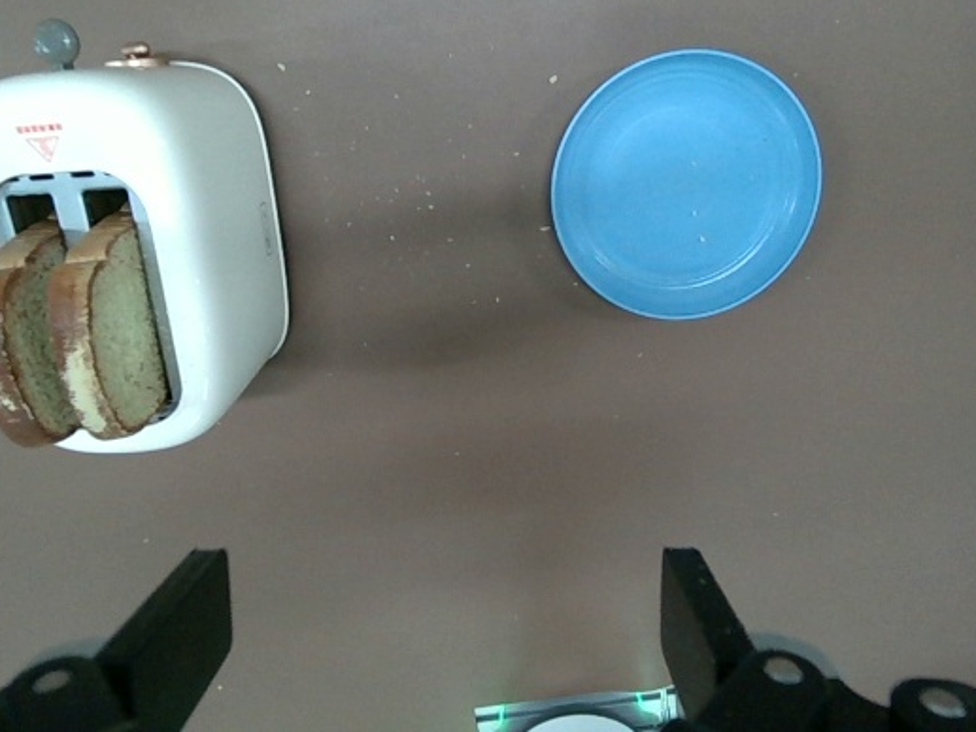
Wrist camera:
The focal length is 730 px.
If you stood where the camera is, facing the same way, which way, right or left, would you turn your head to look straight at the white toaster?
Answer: left
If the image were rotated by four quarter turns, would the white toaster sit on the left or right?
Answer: left
